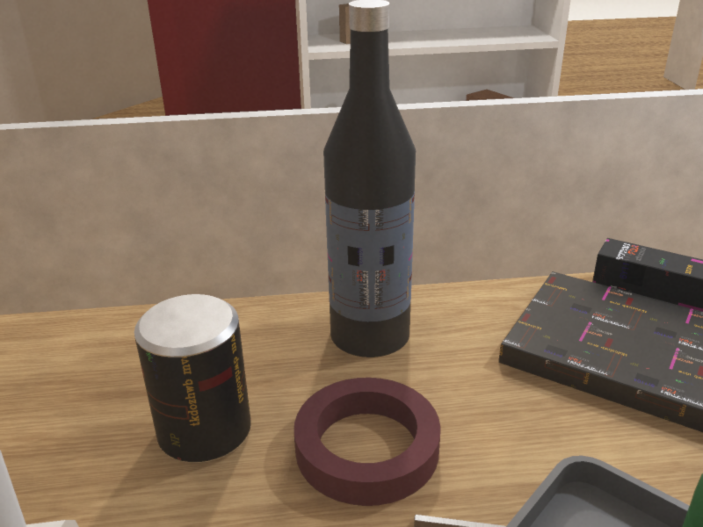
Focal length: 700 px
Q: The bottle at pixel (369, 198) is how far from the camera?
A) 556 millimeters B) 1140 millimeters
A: A) 556 millimeters
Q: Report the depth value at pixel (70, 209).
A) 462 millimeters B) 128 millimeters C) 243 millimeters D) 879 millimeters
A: D) 879 millimeters
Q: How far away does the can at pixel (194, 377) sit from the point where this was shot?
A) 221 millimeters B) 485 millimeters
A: B) 485 millimeters
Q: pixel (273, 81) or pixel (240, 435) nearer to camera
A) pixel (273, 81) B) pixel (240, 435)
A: B) pixel (240, 435)
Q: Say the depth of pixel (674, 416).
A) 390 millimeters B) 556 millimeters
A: B) 556 millimeters
